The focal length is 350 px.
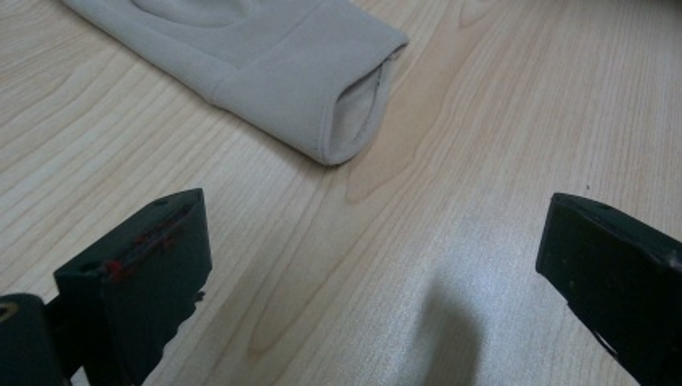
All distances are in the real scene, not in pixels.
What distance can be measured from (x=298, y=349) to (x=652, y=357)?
8.0 cm

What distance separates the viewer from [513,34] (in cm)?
19.0

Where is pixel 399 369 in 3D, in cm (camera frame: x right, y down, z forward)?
(1.7, 5.1, 10.2)

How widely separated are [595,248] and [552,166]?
8.7 cm

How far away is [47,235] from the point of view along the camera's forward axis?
0.112m

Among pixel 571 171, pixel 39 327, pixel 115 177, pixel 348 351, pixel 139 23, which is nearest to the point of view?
pixel 39 327

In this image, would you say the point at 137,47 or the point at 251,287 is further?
the point at 137,47

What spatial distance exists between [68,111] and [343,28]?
5.02 inches

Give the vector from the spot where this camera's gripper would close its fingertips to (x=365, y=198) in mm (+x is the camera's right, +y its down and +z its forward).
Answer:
(0, -6, 16)

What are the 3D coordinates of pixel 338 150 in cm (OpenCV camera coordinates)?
(-0.1, -1.7, 13.9)

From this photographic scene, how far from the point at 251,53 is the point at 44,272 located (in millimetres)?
116

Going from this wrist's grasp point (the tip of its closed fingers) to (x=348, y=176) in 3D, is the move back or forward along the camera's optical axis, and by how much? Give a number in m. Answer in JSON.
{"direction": "forward", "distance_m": 0.021}

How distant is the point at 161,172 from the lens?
0.127 m

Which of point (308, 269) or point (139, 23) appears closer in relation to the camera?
point (308, 269)

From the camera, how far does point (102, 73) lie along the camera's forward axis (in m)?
0.149

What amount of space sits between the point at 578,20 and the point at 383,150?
0.160m

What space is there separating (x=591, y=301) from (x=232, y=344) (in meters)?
0.091

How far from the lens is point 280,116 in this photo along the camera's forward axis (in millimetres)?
140

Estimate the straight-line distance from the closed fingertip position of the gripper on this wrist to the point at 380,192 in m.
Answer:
0.020

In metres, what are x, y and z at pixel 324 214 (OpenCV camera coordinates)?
(-0.006, 0.008, 0.125)

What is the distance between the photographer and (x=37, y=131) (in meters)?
0.131

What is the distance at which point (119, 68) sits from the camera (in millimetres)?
151

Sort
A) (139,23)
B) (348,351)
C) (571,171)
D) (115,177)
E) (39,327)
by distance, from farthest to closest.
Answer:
(139,23)
(571,171)
(115,177)
(348,351)
(39,327)

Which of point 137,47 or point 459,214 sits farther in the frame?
point 137,47

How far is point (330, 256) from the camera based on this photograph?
0.385 ft

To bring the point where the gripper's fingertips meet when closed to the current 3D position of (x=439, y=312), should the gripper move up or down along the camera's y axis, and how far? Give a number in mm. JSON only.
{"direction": "down", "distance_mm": 31}

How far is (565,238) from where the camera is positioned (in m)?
0.078
